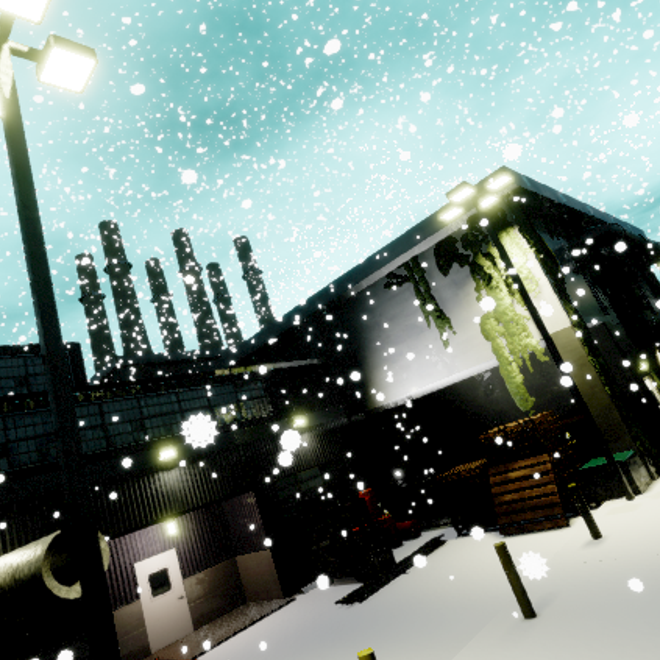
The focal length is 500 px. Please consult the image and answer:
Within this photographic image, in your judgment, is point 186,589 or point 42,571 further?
point 186,589

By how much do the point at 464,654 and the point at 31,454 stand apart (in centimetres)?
1109

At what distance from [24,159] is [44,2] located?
6.83 feet

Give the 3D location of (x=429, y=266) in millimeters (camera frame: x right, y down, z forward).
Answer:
(3937, -2626, 20563)

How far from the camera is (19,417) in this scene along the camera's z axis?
42.4 feet

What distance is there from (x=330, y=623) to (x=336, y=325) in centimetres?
1337

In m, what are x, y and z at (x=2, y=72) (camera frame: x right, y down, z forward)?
(-4.19, -3.29, 5.80)

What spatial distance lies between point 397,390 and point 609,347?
8056 millimetres

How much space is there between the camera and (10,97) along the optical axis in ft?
18.8

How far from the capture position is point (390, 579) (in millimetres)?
14409

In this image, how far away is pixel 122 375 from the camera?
37.3m

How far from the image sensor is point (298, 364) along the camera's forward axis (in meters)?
21.2

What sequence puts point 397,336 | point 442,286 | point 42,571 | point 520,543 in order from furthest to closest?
1. point 397,336
2. point 442,286
3. point 520,543
4. point 42,571

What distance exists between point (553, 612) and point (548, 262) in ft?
39.2

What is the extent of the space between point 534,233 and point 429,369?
21.1 ft

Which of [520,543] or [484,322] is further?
[484,322]

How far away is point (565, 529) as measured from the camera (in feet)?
46.9

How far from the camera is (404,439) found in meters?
26.0

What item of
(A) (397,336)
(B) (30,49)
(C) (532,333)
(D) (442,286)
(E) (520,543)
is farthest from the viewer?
(A) (397,336)

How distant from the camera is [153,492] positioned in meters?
14.7

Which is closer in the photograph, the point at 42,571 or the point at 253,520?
the point at 42,571

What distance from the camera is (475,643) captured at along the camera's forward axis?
8.70 m

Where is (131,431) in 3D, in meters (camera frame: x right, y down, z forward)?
(-6.15, 3.12, 15.06)
